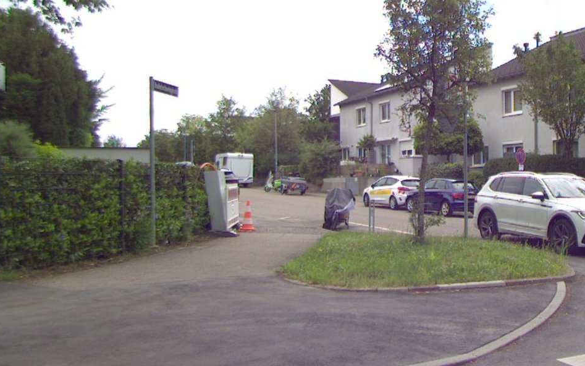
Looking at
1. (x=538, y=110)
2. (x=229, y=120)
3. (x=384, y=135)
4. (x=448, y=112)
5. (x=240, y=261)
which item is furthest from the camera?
(x=229, y=120)

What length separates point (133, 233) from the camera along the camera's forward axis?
36.5ft

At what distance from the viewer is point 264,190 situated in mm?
38775

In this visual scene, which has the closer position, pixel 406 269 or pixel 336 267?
pixel 406 269

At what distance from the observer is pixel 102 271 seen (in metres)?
9.01

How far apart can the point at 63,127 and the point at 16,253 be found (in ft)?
94.9

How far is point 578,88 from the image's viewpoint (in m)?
21.8

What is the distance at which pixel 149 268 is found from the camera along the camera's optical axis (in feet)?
29.3

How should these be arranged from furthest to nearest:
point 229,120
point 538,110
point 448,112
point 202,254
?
1. point 229,120
2. point 538,110
3. point 448,112
4. point 202,254

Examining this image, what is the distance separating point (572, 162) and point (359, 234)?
13.7 meters

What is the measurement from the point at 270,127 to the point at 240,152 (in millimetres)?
3607

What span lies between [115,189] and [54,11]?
434 centimetres

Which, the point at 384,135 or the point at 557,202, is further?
the point at 384,135

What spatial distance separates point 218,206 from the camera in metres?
14.6

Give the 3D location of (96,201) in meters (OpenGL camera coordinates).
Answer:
(-2.93, -0.27, -10.18)

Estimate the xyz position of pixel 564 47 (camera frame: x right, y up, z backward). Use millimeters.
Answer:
(10519, 5092, -22089)

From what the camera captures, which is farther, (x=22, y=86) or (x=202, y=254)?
(x=22, y=86)

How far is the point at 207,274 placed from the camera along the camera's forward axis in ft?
27.8

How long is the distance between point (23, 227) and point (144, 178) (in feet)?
9.48

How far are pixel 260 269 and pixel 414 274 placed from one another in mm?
2382

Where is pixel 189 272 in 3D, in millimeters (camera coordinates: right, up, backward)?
(-1313, -1136, -8535)

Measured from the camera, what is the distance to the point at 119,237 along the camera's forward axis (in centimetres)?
1089

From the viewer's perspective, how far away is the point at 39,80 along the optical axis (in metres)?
37.2
